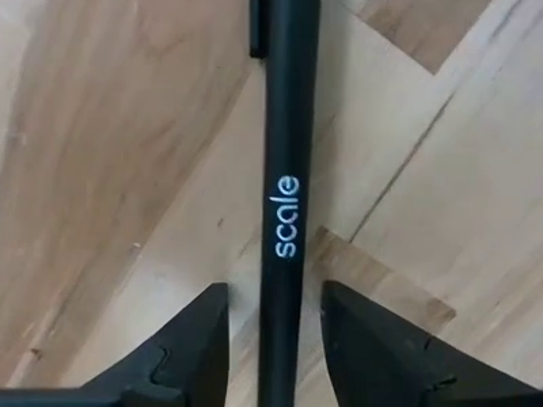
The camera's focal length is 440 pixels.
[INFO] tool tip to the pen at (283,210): 3 cm
